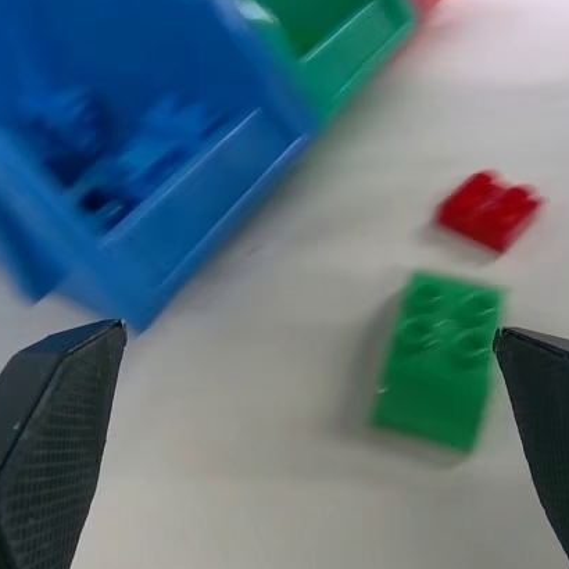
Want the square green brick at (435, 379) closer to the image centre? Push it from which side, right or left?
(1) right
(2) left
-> 1
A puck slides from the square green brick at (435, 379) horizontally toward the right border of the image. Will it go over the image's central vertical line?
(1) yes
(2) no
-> 2
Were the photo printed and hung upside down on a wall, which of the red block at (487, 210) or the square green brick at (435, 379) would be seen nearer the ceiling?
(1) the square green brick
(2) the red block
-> 1
